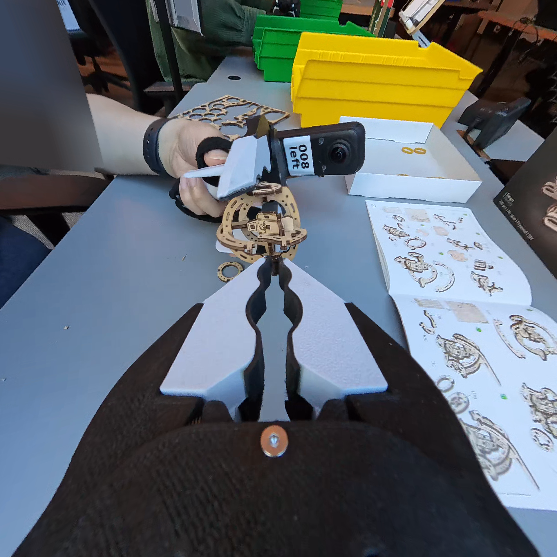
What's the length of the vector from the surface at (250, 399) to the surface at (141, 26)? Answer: 1.433 meters
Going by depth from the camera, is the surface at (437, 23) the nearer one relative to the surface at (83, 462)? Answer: no
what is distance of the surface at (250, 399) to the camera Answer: 0.172 meters
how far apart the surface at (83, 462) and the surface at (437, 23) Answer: 4.966 meters
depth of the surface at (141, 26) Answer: 0.933 meters
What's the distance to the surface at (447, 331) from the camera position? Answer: 0.201 meters
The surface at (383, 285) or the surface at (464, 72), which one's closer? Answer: the surface at (383, 285)
